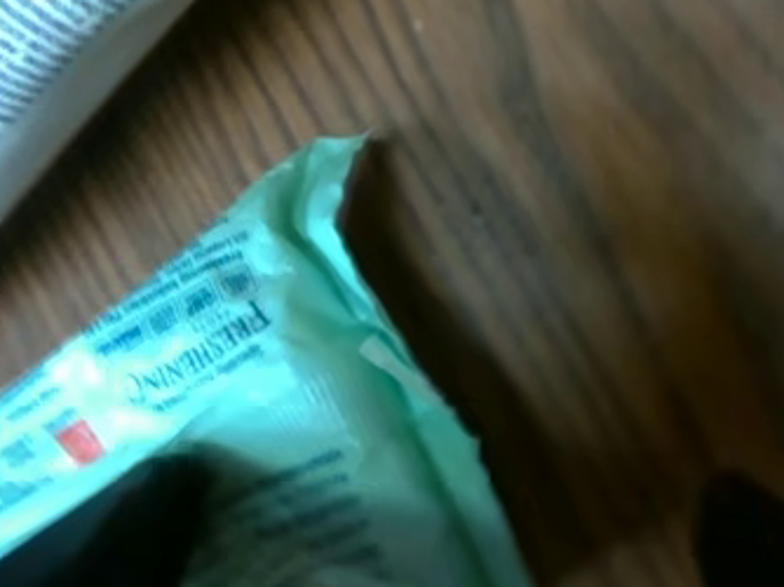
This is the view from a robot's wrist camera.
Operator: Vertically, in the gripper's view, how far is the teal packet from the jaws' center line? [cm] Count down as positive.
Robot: -2.0
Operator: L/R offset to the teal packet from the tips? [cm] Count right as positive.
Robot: -2.2
